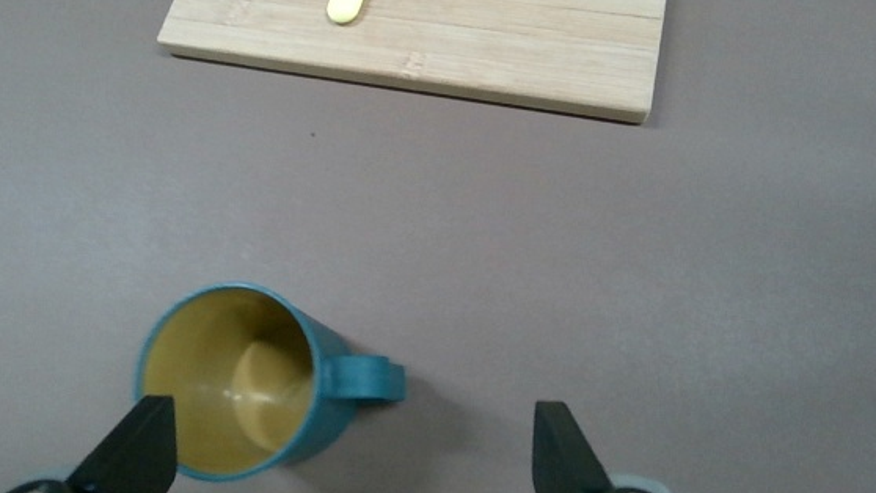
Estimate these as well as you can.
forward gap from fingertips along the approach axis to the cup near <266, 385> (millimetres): 176
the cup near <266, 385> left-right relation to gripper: left
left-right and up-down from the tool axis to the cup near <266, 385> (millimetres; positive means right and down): [-63, 56]
